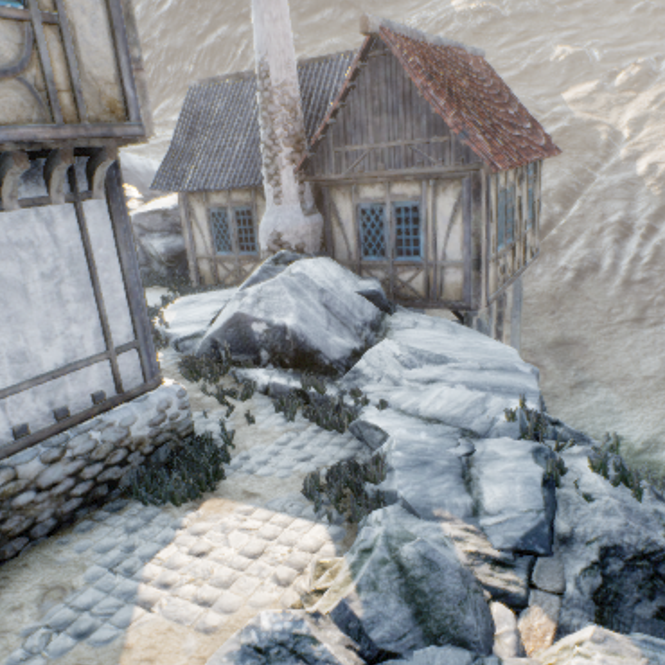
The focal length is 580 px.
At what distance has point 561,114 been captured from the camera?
53.2 meters

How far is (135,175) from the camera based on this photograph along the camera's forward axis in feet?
146

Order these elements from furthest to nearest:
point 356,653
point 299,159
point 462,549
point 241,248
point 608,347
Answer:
point 608,347 > point 241,248 > point 299,159 > point 462,549 > point 356,653

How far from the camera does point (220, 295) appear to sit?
48.5 feet

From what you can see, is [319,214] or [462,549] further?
[319,214]

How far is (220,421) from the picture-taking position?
7.97 m

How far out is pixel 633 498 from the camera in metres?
5.77

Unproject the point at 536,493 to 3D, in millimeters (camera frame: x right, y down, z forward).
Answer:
(2027, 1617, 5721)

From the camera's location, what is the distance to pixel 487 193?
41.1ft

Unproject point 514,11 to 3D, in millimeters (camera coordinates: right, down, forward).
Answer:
(24691, -43445, 81218)

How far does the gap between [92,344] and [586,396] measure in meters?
26.7

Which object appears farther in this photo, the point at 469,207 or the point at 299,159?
the point at 299,159

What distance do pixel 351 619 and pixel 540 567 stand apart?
81.7 inches

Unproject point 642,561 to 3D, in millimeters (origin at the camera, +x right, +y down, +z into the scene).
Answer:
(2714, 2021, 5027)

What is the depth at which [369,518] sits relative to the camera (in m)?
5.65

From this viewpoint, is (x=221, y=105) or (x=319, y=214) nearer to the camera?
(x=319, y=214)

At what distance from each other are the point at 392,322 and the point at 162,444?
5.99 metres

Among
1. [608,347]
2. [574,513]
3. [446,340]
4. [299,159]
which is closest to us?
[574,513]

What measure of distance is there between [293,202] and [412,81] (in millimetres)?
3729

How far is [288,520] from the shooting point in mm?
6069

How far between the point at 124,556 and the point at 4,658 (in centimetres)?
136

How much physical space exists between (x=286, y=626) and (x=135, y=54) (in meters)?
5.75

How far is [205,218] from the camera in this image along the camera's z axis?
16.9m
